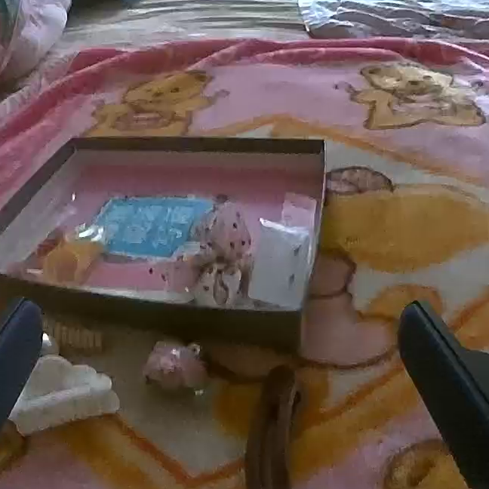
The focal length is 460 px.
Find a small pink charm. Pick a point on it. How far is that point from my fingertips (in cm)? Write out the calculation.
Where the fingertips would meet: pixel (223, 306), depth ≈ 12.9 cm
Small pink charm: pixel (176, 362), depth ≈ 27.6 cm
Ahead = object depth − fingertip depth = 27.6 − 12.9 = 14.7 cm
Right of the fingertips ≈ -2.8 cm
Down from the fingertips ≈ 8.0 cm
Distance = √(ahead² + right² + down²) = √(14.7² + (-2.8)² + 8.0²) = 17.0 cm
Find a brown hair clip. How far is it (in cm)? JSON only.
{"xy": [274, 460], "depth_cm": 22.2}
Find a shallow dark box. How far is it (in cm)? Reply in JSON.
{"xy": [142, 302], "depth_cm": 31.2}
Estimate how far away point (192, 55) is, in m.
0.790
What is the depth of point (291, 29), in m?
0.925
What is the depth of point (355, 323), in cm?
31.8
